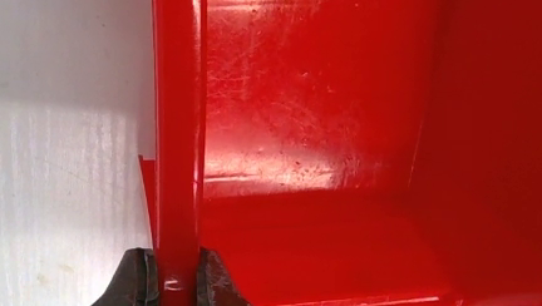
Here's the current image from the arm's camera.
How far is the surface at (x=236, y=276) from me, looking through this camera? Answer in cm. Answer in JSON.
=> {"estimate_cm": 18.2}
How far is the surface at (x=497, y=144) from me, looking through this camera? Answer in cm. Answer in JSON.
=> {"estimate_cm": 18.5}
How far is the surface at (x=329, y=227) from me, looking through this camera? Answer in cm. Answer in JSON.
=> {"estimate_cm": 20.6}
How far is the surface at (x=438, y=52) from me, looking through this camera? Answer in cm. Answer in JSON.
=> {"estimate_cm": 20.6}
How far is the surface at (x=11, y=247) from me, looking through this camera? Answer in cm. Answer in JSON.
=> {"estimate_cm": 20.1}
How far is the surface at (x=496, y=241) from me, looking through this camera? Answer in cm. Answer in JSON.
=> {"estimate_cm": 18.5}
